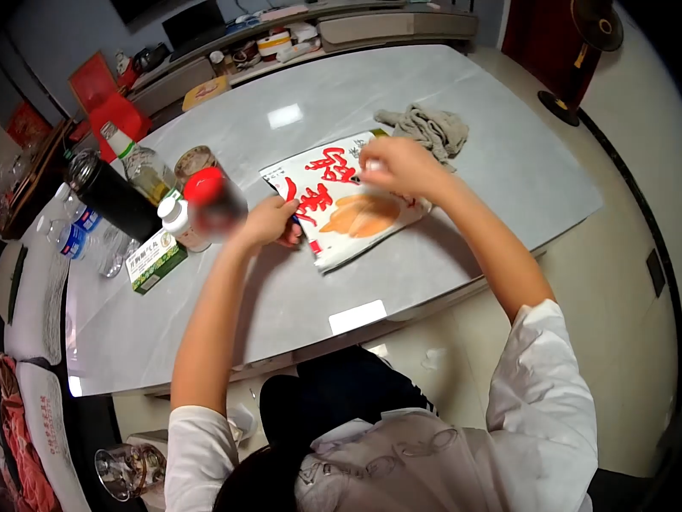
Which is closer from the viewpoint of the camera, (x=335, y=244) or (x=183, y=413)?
(x=183, y=413)

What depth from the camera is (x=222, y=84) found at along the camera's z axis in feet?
3.530

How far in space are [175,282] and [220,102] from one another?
52.6 cm

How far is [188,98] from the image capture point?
108.5cm

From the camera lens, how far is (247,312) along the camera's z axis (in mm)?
362

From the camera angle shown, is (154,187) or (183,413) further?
(154,187)

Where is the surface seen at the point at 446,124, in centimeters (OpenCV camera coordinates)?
(19.3, -23.5, 40.0)

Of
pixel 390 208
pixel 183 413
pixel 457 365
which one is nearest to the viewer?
pixel 183 413

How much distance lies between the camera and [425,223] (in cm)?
38.5

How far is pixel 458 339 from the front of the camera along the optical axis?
719 millimetres

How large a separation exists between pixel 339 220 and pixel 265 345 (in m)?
0.206

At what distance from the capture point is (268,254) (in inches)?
15.37

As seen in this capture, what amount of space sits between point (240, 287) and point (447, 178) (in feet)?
0.885

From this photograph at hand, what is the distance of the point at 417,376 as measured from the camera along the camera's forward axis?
2.387 feet

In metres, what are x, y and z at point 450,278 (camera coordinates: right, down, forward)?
(0.160, 0.031, 0.356)

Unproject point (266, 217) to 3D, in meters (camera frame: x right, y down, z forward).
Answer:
(-0.089, -0.047, 0.306)

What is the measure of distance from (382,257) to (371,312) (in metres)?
0.082

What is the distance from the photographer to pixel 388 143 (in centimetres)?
28.6

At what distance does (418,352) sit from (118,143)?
35.31 inches

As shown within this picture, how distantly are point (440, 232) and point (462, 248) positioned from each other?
0.135ft

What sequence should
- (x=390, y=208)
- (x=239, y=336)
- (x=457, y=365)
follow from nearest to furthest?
(x=239, y=336)
(x=390, y=208)
(x=457, y=365)

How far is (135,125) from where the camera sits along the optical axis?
110.5 cm
